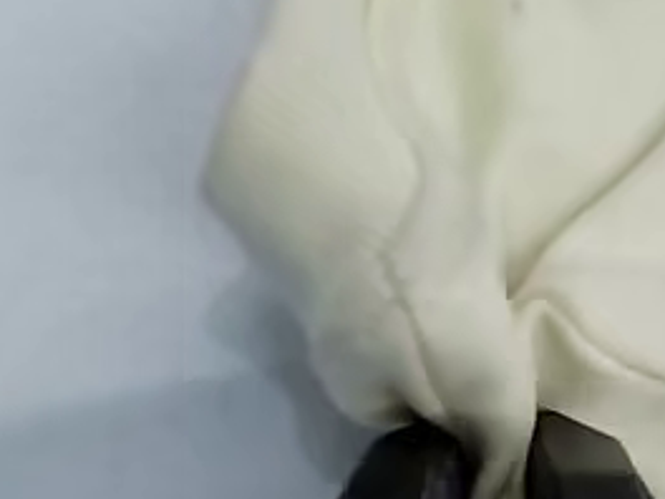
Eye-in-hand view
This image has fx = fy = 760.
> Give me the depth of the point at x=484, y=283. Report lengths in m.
0.084
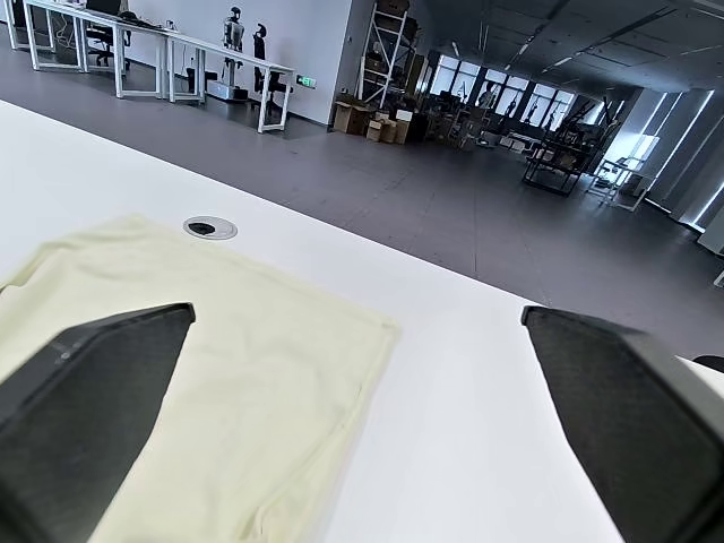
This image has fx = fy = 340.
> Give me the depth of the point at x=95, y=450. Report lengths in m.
0.059
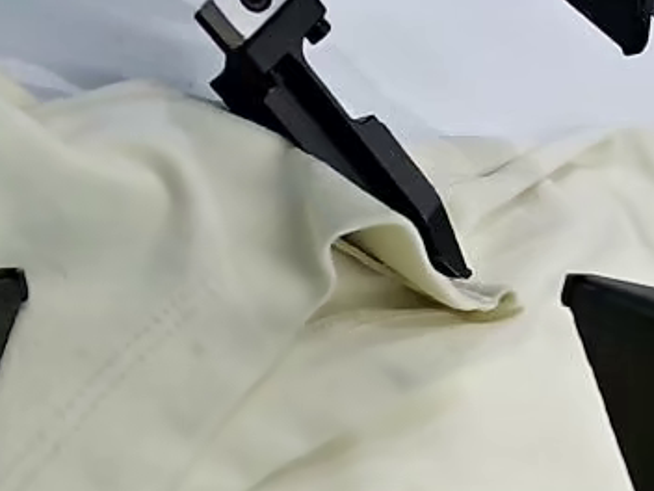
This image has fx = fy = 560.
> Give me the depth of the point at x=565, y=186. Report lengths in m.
0.220
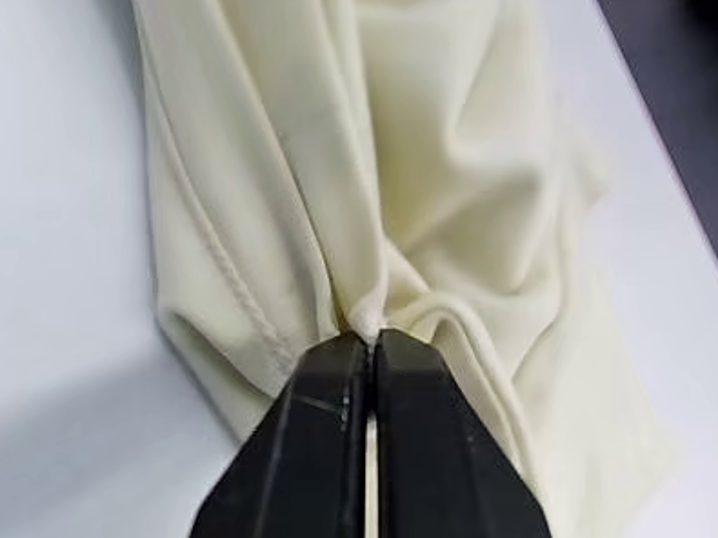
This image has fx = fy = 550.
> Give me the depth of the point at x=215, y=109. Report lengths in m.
0.099
